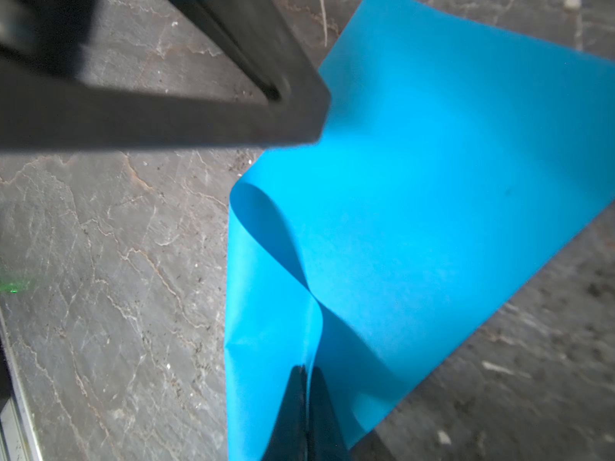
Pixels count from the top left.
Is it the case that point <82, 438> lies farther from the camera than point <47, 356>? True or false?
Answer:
false
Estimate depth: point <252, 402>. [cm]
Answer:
10.5
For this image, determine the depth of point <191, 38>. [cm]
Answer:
14.2
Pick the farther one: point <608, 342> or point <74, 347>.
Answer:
point <74, 347>
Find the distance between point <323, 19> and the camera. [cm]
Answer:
10.8
